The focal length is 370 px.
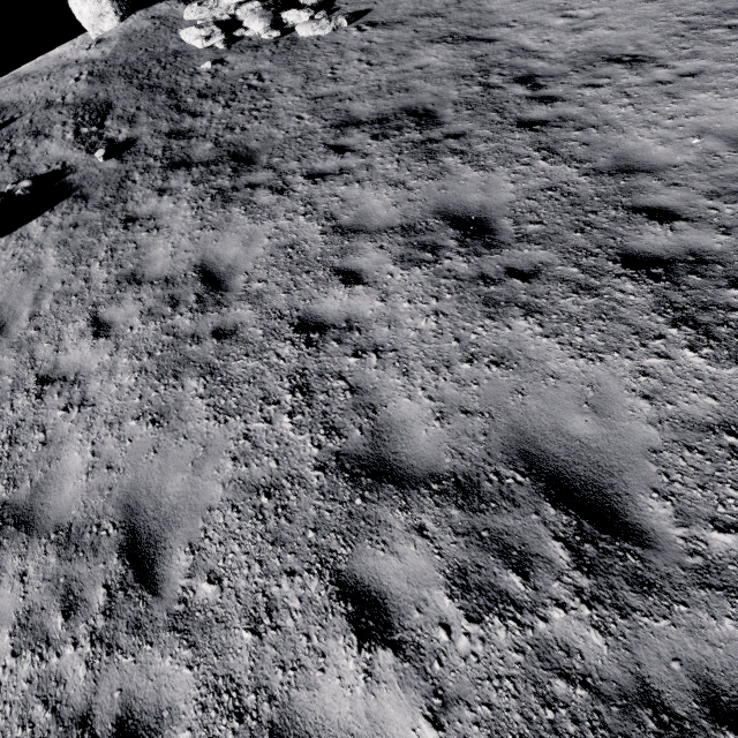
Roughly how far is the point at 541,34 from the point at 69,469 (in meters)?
13.4

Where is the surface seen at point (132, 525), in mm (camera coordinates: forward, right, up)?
(3867, -2483, -1638)

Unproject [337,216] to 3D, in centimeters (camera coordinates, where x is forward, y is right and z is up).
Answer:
(645, -55, 267)

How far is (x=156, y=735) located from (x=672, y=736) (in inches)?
139

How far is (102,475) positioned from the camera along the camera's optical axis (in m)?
4.32

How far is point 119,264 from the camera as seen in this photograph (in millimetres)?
7047

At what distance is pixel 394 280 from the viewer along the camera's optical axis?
5156 millimetres

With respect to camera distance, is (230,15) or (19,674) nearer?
(19,674)

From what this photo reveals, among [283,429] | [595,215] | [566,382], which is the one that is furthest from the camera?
[595,215]

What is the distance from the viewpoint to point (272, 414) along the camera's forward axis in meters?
4.28

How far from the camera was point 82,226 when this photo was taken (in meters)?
8.18

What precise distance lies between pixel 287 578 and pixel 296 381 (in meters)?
2.11

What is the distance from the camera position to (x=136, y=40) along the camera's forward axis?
49.6ft

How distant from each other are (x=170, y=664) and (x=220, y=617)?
507mm

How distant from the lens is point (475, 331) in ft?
14.2

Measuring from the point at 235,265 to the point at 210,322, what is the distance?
1277 mm

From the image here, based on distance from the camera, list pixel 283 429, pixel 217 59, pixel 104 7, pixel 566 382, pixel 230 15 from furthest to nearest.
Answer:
1. pixel 104 7
2. pixel 230 15
3. pixel 217 59
4. pixel 283 429
5. pixel 566 382

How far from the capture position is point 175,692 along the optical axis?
9.64 ft

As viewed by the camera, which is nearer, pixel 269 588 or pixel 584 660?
pixel 584 660

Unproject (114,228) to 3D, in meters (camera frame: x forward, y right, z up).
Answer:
(7.89, -5.44, 3.00)

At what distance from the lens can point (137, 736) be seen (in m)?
2.83

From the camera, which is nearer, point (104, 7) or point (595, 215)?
point (595, 215)

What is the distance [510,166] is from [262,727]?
7646 millimetres
